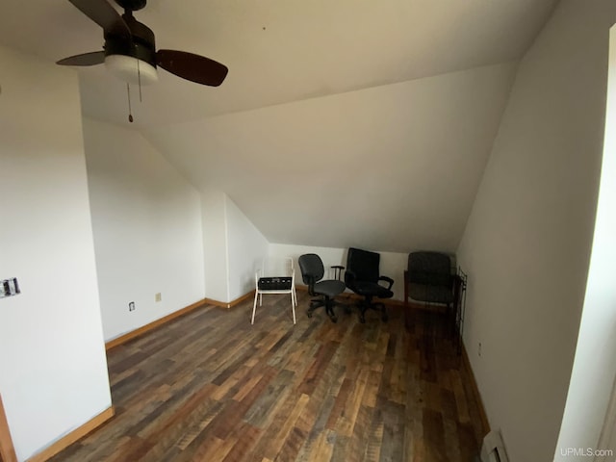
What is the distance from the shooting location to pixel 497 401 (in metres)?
1.54

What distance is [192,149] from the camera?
2766 mm

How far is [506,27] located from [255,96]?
1500 millimetres

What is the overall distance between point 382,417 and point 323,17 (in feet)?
8.09

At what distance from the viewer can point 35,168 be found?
142 centimetres

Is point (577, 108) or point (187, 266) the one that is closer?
point (577, 108)

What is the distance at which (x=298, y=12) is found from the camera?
3.50 ft

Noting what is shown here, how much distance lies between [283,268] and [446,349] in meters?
2.72

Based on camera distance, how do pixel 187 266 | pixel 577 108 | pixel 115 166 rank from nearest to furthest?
pixel 577 108 < pixel 115 166 < pixel 187 266

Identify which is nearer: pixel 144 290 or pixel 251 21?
pixel 251 21

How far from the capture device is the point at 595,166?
2.69ft

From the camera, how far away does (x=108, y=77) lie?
1.67 m

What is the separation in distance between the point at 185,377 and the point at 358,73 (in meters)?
2.78

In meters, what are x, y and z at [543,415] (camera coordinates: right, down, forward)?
(0.98, 0.77, 1.02)

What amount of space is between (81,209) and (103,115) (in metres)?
1.24

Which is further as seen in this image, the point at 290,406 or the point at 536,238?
the point at 290,406

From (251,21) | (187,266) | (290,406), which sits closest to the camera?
(251,21)

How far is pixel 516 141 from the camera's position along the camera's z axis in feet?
4.82

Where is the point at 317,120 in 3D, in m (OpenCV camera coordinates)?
(0.08, -0.91, 2.03)

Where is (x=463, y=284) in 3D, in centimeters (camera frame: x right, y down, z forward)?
(167, 57, 263)

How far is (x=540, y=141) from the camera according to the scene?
3.90ft

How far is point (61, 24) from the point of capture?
46.4 inches

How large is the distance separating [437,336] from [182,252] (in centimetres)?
343
